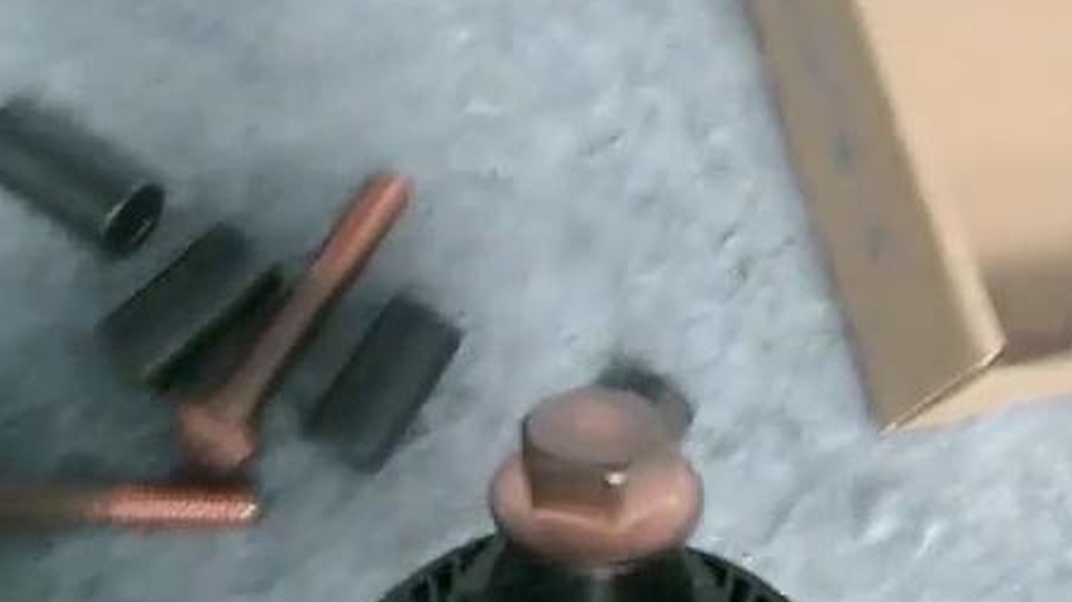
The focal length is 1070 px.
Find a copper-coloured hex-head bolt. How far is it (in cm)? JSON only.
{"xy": [216, 424], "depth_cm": 21.1}
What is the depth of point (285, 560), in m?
0.22
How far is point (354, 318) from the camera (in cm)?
23.8
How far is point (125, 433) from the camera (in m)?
0.22
